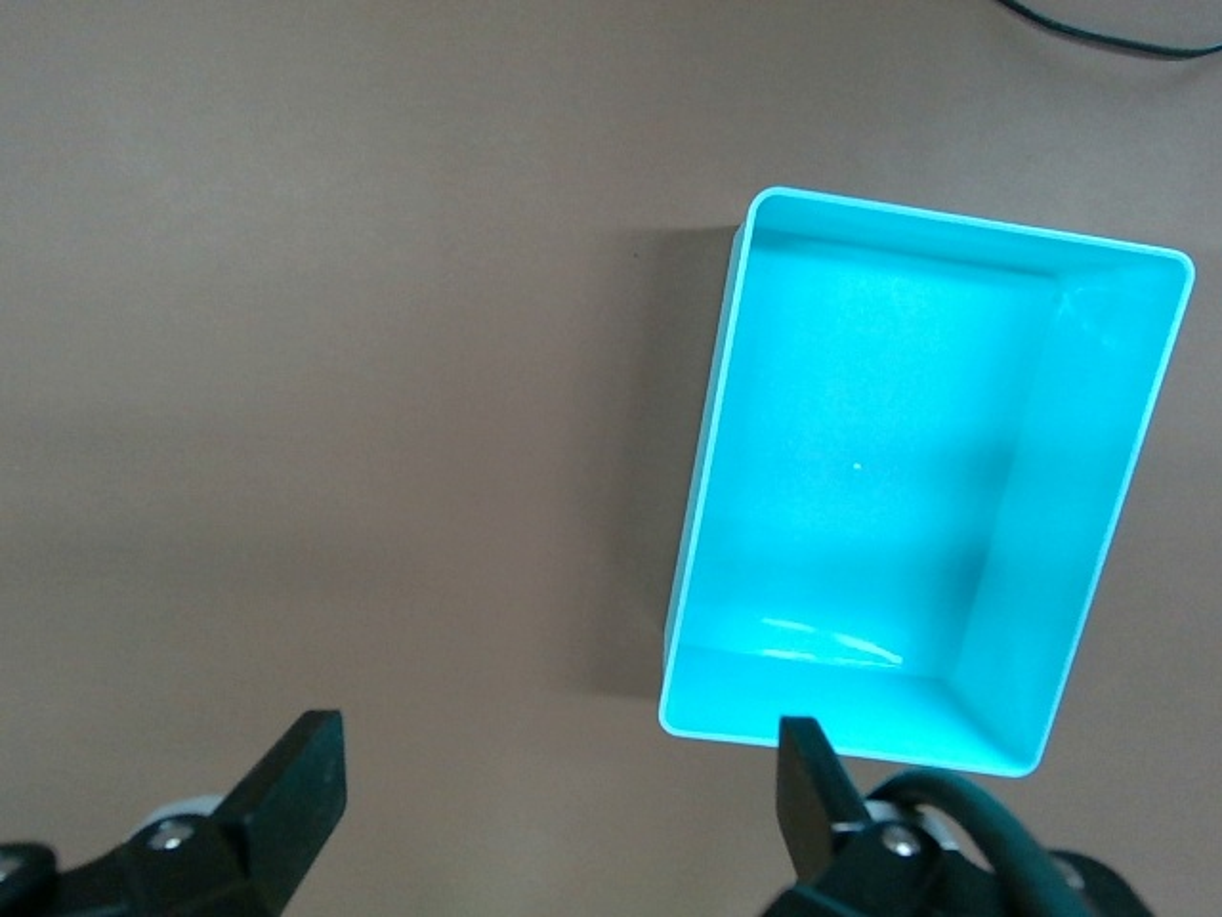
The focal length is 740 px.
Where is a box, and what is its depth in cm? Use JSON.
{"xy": [699, 495], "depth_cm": 43.3}
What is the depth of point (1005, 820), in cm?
10.3
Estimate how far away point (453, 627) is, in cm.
54.3
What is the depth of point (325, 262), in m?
0.485
